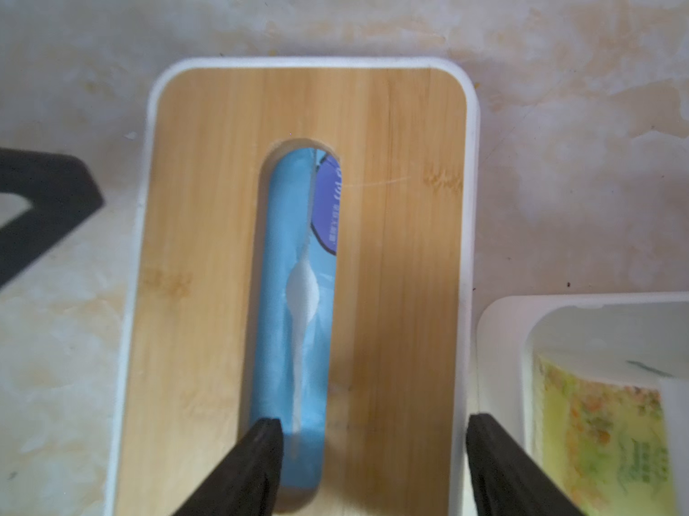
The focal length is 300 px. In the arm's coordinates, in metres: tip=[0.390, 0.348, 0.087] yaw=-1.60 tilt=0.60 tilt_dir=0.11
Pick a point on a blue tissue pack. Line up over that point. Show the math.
Blue tissue pack: at (275, 305)
Going straight down, the gripper lands at: (373, 434)
Error right in the picture ≈ -0.037 m
Error up in the picture ≈ 0.039 m
Picture right, in the arm's axes = (cos(yaw), sin(yaw)) = (cos(-1.60), sin(-1.60)) = (-0.029, -1.000)
Picture up, in the arm's axes = (-sin(yaw), cos(yaw)) = (1.000, -0.029)
Move = error right × picture right + error up × picture up = -0.037 × (-0.029, -1.000) + 0.039 × (1.000, -0.029) = (0.040, 0.036) m
Target = tip + move = (0.390, 0.348) + (0.040, 0.036) = (0.430, 0.384) m
Distance to move = √(0.040² + 0.036²) = 0.054 m
Lined up already (within 0.02 m)? 0.054 ≥ 0.02, so no
